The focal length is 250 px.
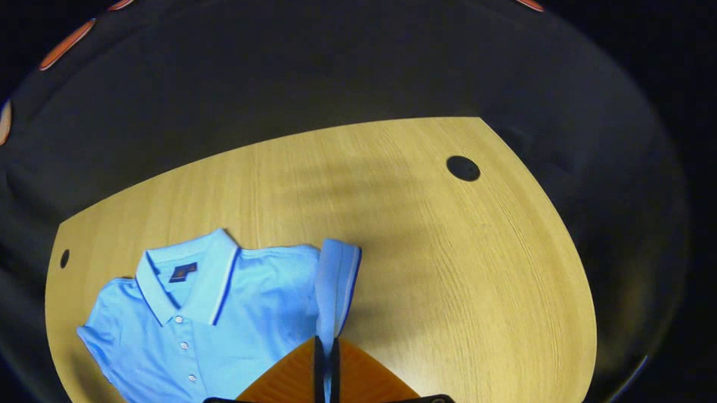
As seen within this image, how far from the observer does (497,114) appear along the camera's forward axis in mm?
396

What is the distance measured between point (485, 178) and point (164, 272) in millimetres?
460

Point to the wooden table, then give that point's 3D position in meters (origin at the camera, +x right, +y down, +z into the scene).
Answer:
(442, 275), at (0.090, 0.083, 0.229)

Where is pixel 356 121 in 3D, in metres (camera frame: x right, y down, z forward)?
(0.001, -0.152, 0.381)

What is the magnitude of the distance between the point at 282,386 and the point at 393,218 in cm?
22.7

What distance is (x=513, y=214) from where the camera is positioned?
0.905ft

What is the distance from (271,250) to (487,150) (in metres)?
0.37

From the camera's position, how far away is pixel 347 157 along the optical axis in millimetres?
340

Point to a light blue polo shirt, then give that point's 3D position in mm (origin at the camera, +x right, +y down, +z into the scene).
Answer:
(199, 328), at (-164, 148, 177)

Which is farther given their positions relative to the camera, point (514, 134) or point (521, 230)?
point (514, 134)

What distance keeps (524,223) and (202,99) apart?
1.514ft

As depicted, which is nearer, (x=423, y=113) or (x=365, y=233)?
(x=365, y=233)

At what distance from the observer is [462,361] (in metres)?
0.17

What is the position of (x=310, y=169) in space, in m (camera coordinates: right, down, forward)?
(-0.066, -0.052, 0.328)

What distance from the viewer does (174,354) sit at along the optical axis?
0.15m

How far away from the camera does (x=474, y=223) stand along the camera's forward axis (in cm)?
26.9

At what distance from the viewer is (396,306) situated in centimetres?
21.0

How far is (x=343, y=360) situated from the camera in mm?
96

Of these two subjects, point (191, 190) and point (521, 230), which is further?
point (191, 190)
